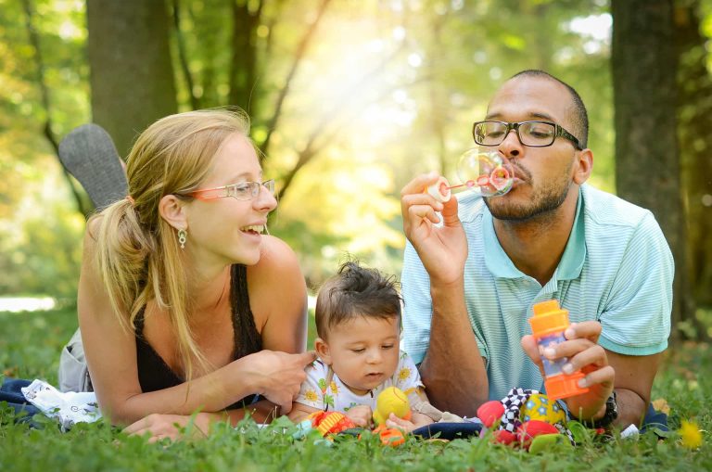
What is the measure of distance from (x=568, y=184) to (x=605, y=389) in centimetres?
106

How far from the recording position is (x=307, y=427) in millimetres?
3047

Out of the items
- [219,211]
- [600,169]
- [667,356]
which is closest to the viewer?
[219,211]

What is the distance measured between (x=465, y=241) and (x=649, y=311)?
0.85 m

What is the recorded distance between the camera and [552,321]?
268 centimetres

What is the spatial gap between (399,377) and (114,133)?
4287 millimetres

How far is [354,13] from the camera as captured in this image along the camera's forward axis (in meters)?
11.5

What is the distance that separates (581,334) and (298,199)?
40.0 feet

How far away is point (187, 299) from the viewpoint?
347 cm

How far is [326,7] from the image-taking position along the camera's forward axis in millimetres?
9953

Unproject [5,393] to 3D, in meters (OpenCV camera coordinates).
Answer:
(-1.67, 0.75, 3.56)

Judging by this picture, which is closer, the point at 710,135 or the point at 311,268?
the point at 710,135

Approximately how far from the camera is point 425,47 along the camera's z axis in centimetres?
1240

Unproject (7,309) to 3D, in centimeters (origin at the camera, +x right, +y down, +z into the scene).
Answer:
(-599, 126, 1288)

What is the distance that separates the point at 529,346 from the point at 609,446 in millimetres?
465

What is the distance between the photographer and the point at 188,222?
3.26m

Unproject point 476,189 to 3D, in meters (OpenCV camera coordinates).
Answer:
(0.65, -0.25, 4.07)

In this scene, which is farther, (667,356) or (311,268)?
(311,268)

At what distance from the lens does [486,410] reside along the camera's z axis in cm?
297

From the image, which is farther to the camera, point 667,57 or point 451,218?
point 667,57

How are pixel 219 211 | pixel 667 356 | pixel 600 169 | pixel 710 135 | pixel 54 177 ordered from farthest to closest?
pixel 54 177
pixel 600 169
pixel 710 135
pixel 667 356
pixel 219 211

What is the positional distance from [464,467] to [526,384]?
1350 mm

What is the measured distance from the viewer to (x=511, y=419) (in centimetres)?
298
